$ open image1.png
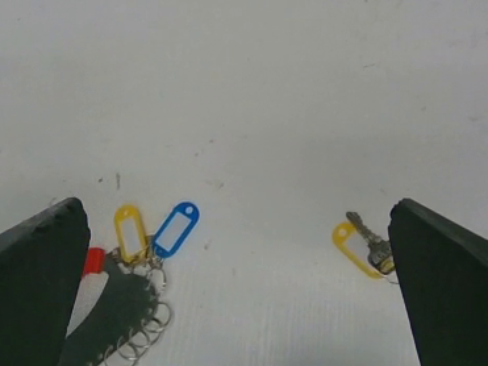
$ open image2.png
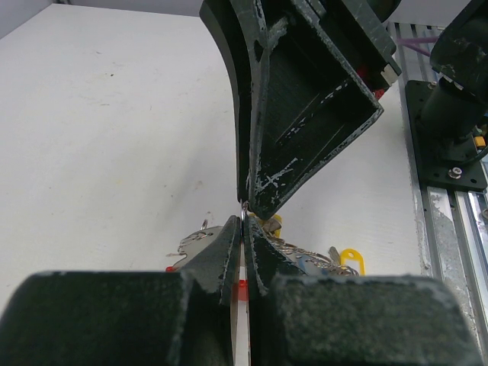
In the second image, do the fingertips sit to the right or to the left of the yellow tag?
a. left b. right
a. left
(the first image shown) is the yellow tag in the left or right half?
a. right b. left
b. left
